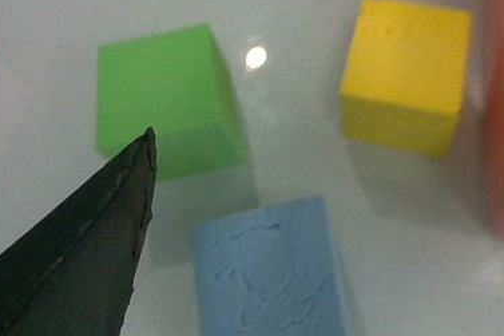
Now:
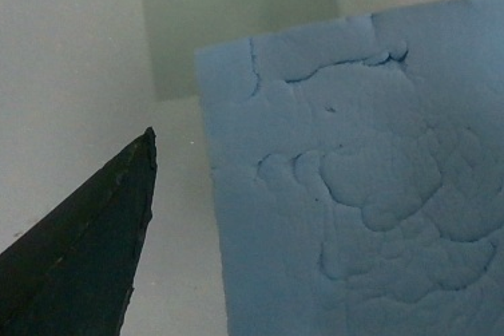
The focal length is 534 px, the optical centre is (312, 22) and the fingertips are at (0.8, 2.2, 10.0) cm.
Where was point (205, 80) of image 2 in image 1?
[194, 239]
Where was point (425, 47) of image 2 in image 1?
[287, 220]
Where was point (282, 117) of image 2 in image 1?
[227, 254]
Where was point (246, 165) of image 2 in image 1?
[211, 276]
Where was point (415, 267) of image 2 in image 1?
[280, 316]
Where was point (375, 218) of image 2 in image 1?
[265, 296]
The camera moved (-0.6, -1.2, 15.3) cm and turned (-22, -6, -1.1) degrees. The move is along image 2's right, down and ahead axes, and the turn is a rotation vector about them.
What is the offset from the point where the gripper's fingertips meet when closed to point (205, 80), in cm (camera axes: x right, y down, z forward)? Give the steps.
Same point in image 1: (194, 239)
Lens distortion: small
With the camera's turn undone = (194, 239) rotated by (22, 6, 1.1) degrees = (257, 20)
Shift in y = 20 − 80 = -60 px
Pixels from centre = 20 − 22 = -2 px
Depth = (focal length × move down − pixels from centre × move ahead) / shift = (534 × (-1.2) − (-2) × 15.3) / (-60) = (-640.8 − (-30.6)) / (-60) = -610.2 / (-60) = 10.2 cm
Right of the camera = (x − centre x) × depth / focal length = (205 − 312) × 10.2 / 534 = -2.0 cm
Down from the camera = (y − centre y) × depth / focal length = (80 − 22) × 10.2 / 534 = 1.1 cm
Offset = (right, down, depth) − fingertips = (-2.0, 1.1, 10.2) − (0.8, 2.2, 10.0) = (-2.8, -1.1, 0.2) cm
Between the fingers? maybe
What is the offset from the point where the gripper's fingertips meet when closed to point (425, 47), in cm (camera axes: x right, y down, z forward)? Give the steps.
Same point in image 1: (287, 220)
Lens distortion: small
With the camera's turn undone = (287, 220) rotated by (22, 6, 1.1) degrees = (342, 6)
Shift in x = 342 − 425 = -83 px
Pixels from centre = 342 − 312 = 30 px
Depth = (focal length × move right − pixels from centre × move ahead) / shift = (534 × (-0.6) − 30 × 15.3) / (-83) = (-320.4 − 459) / (-83) = -779.4 / (-83) = 9.4 cm
Right of the camera = (x − centre x) × depth / focal length = (425 − 312) × 9.4 / 534 = 2.0 cm
Down from the camera = (y − centre y) × depth / focal length = (47 − 22) × 9.4 / 534 = 0.4 cm
Offset = (right, down, depth) − fingertips = (2.0, 0.4, 9.4) − (0.8, 2.2, 10.0) = (1.2, -1.8, -0.6) cm
Between the fingers? no
